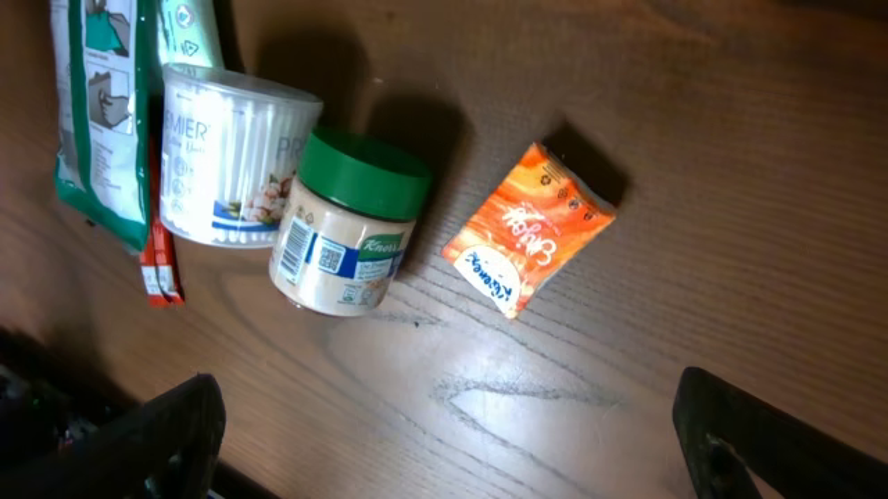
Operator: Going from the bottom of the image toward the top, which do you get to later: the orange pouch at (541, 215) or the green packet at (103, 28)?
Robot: the green packet
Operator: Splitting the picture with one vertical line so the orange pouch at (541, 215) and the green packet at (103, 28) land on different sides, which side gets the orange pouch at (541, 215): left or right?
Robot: right
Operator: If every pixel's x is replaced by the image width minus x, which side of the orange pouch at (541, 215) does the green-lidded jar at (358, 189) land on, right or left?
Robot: right
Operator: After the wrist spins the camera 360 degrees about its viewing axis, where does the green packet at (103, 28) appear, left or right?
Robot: left
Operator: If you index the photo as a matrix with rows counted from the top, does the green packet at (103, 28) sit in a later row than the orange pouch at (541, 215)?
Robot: no
